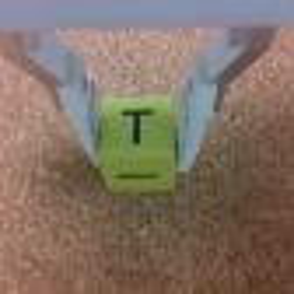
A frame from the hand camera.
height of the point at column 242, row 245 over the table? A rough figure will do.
0 cm
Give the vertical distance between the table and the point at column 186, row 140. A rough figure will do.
3 cm
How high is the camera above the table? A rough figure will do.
17 cm
